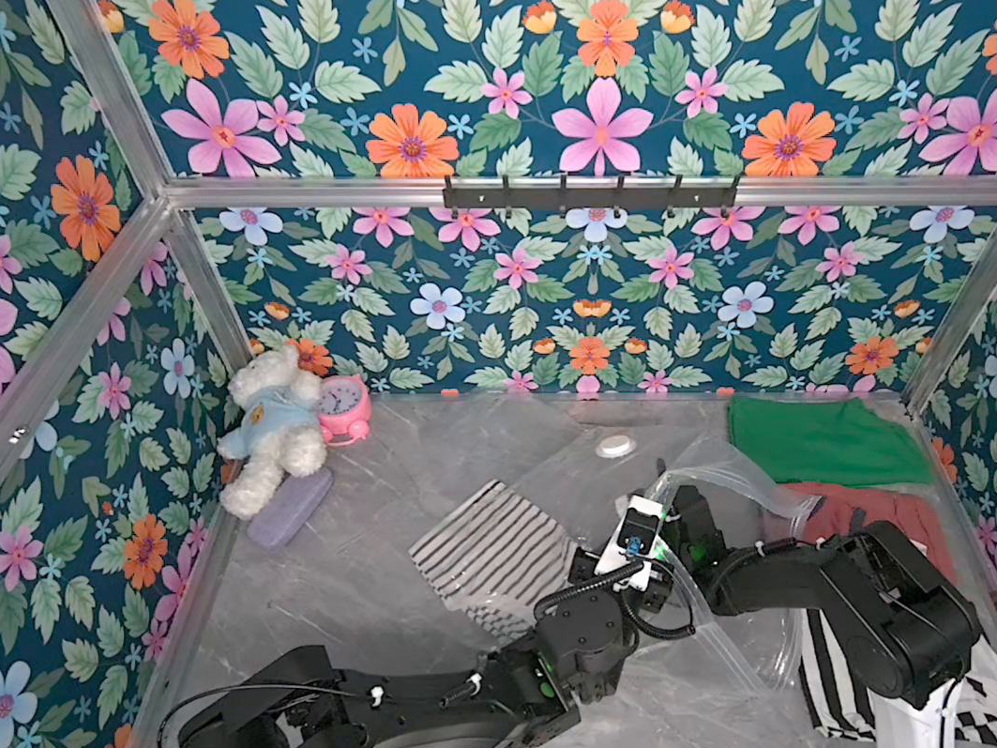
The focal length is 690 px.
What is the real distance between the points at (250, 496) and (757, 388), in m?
0.875
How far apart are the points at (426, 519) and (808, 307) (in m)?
0.709
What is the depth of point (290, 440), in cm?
100.1
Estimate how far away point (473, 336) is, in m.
1.164
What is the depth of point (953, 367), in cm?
117.1
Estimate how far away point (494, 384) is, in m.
1.245
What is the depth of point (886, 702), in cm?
55.7
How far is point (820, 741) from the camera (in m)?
0.855
